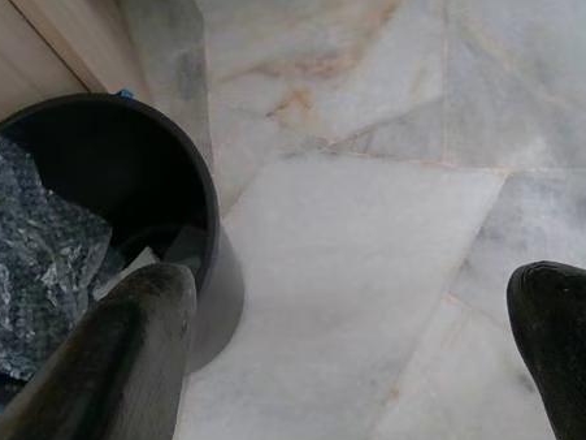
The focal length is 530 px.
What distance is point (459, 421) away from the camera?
63.9 centimetres

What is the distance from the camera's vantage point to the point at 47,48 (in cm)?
51.4

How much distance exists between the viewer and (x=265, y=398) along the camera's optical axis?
65.7cm

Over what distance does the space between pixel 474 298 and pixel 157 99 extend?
54.4cm

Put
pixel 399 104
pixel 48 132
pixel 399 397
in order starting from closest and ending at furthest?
1. pixel 48 132
2. pixel 399 397
3. pixel 399 104

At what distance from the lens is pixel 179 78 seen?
81.6 centimetres

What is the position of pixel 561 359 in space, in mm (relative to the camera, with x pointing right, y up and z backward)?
(42, -22, -83)

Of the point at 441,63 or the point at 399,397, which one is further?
the point at 441,63

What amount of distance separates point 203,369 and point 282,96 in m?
0.404

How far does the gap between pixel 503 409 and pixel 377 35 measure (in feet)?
1.786

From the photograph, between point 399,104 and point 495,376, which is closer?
point 495,376

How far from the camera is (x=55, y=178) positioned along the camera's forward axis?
0.563 meters

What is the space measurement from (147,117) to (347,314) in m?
0.360

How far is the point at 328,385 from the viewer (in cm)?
65.7

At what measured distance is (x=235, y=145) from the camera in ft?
2.529

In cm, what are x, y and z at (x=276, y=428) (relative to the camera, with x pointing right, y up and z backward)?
(-2.2, -26.0, -64.6)

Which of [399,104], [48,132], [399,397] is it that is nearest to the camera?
[48,132]

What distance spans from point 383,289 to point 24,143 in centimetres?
45.5

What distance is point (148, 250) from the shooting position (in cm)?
68.2

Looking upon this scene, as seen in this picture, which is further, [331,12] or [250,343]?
[331,12]

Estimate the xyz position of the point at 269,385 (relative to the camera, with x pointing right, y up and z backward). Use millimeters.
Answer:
(-31, -211, -661)

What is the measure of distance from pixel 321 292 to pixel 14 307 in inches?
14.49

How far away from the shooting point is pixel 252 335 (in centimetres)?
68.2
